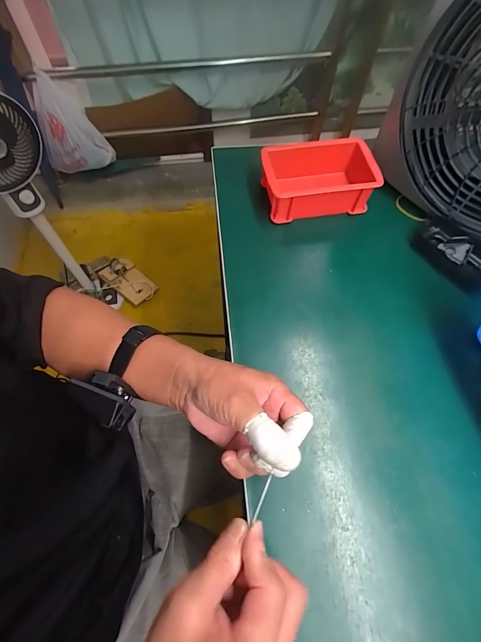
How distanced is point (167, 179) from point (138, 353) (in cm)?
139.5

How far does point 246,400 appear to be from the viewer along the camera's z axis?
25.9 cm

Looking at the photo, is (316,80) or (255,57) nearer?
(255,57)

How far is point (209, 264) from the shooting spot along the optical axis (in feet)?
4.799

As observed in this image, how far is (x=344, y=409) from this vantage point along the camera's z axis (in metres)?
0.348

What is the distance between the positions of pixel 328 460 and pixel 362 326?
0.161 metres

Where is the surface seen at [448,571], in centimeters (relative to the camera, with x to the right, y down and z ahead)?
(18.5, 22.3, 28.5)

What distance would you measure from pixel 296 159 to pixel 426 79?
0.167m

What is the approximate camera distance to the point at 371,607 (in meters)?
0.270

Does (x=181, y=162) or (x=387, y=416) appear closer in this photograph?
(x=387, y=416)

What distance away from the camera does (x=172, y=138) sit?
1370 millimetres

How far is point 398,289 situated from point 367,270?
46mm

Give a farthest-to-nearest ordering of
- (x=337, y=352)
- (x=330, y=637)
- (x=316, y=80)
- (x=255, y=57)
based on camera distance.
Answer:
1. (x=316, y=80)
2. (x=255, y=57)
3. (x=337, y=352)
4. (x=330, y=637)

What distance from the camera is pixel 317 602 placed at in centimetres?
27.0

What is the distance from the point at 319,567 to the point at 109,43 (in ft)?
5.070

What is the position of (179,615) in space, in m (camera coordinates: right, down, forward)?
(-0.038, 0.184, 0.196)

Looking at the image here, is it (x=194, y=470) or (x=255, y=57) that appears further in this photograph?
(x=255, y=57)

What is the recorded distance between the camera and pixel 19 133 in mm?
829

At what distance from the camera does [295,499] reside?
1.007 feet

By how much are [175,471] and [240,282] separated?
0.310 m

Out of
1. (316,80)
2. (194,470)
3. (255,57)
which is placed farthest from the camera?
(316,80)

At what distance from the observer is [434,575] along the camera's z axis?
28.3 cm

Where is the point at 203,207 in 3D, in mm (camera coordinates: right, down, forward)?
(-184, -551, 1588)
